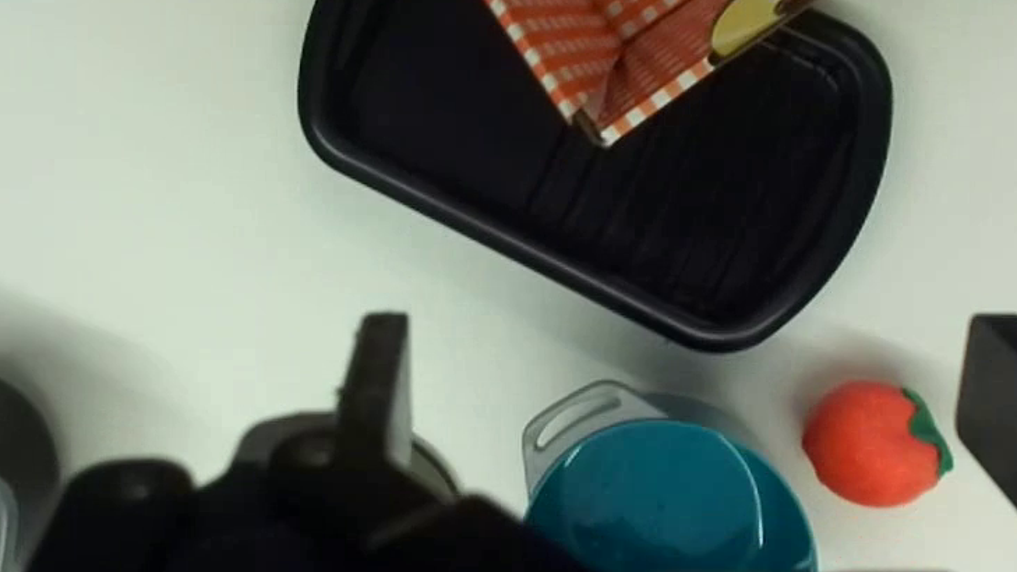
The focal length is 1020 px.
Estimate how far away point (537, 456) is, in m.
0.400
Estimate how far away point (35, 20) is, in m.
0.510
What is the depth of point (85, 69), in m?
0.507
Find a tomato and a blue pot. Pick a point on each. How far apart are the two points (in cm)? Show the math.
Tomato: pixel (875, 444), depth ≈ 41.3 cm
Blue pot: pixel (653, 495), depth ≈ 40.6 cm
Gap in the image plane ≈ 9.3 cm
Depth gap = 41.3 − 40.6 = 0.7 cm
Straight-line distance = √(gap in the image plane² + depth gap²) = √(9.3² + 0.7²) = 9.3 cm
